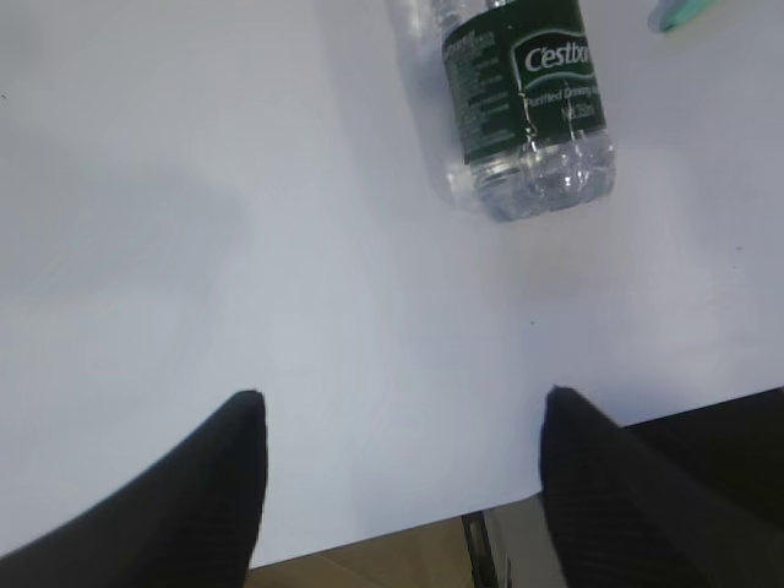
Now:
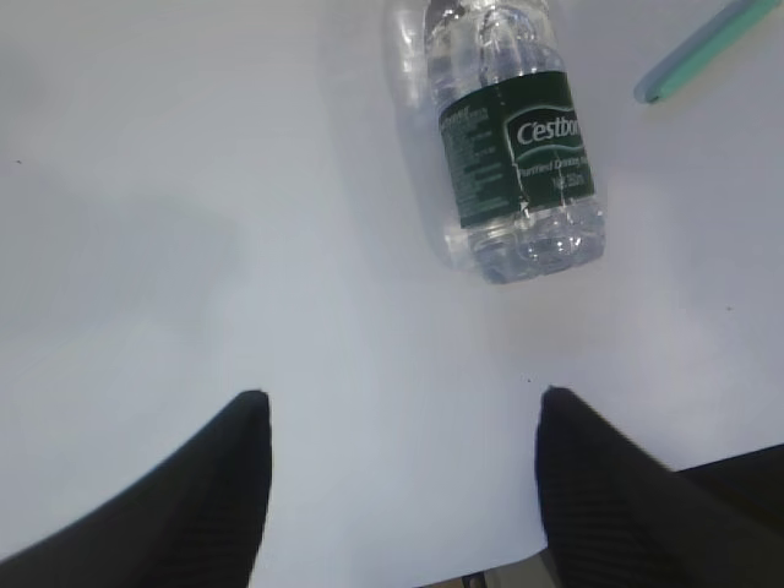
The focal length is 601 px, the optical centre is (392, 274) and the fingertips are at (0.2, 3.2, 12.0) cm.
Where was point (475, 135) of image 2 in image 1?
[481, 62]
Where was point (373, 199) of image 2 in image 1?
[373, 134]
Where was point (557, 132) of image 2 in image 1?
[568, 59]
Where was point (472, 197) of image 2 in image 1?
[476, 131]
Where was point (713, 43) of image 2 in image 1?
out of view
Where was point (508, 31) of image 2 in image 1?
out of view
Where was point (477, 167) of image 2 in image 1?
[482, 97]
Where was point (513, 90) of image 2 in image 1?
[521, 12]
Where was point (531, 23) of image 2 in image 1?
out of view
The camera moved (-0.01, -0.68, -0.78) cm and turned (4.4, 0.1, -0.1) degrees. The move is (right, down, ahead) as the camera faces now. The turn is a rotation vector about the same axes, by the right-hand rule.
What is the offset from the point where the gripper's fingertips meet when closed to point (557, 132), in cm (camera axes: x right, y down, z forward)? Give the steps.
In image 1: (568, 59)
Lens distortion: small
With the camera's turn undone = (568, 59) rotated by (-4.4, -0.1, 0.1) degrees = (563, 110)
Shift in y = 110 - 132 = -22 px
Pixels from centre = 110 - 274 = -164 px
Depth = (focal length * move down - pixels from centre * move ahead) / shift = (601 * (-0.68) - (-164) * (-0.78)) / (-22) = (-408.68 - 127.92) / (-22) = -536.6 / (-22) = 24.4 cm
Right of the camera = (x - centre x) * depth / focal length = (557 - 392) * 24.4 / 601 = 6.7 cm
Down from the camera = (y - centre y) * depth / focal length = (132 - 274) * 24.4 / 601 = -5.8 cm
From the fingertips = (right, down, depth) - fingertips = (6.7, -5.8, 24.4) - (0.2, 3.2, 12.0) = (6.5, -9.0, 12.4) cm
Would closing now pinch that exact spot? no
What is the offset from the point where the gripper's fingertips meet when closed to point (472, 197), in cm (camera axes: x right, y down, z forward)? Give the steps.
In image 1: (476, 131)
Lens distortion: small
With the camera's turn undone = (476, 131) rotated by (-4.4, -0.1, 0.1) degrees = (474, 179)
Shift in y = 179 - 197 = -18 px
Pixels from centre = 179 - 274 = -95 px
Depth = (focal length * move down - pixels from centre * move ahead) / shift = (601 * (-0.68) - (-95) * (-0.78)) / (-18) = (-408.68 - 74.1) / (-18) = -482.78 / (-18) = 26.8 cm
Right of the camera = (x - centre x) * depth / focal length = (472 - 392) * 26.8 / 601 = 3.6 cm
Down from the camera = (y - centre y) * depth / focal length = (197 - 274) * 26.8 / 601 = -3.4 cm
From the fingertips = (right, down, depth) - fingertips = (3.6, -3.4, 26.8) - (0.2, 3.2, 12.0) = (3.4, -6.6, 14.8) cm
Would closing now pinch that exact spot? no
